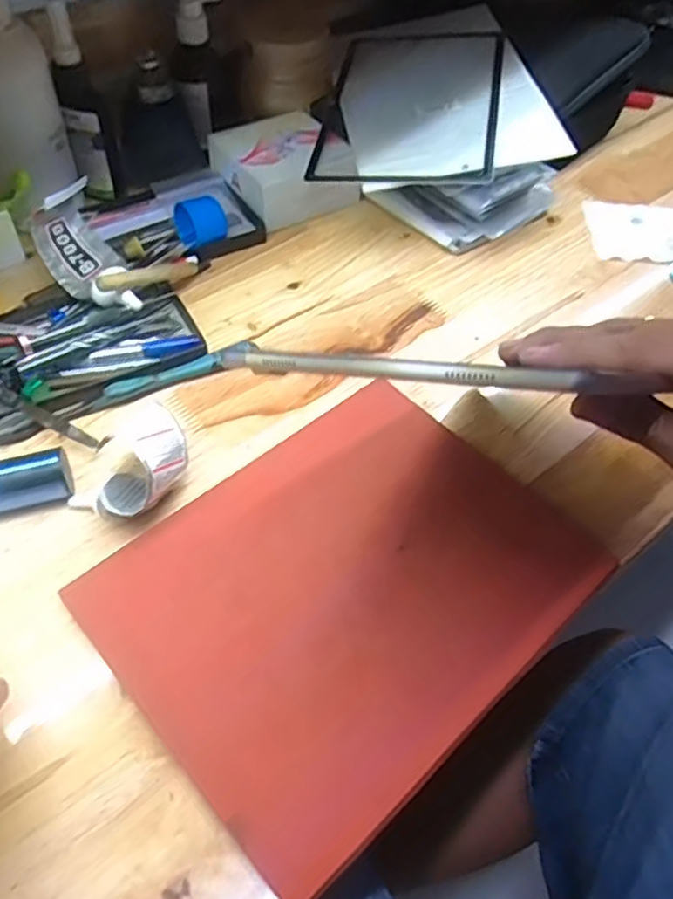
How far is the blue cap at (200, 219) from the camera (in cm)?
53.1
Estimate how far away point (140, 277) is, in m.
0.477
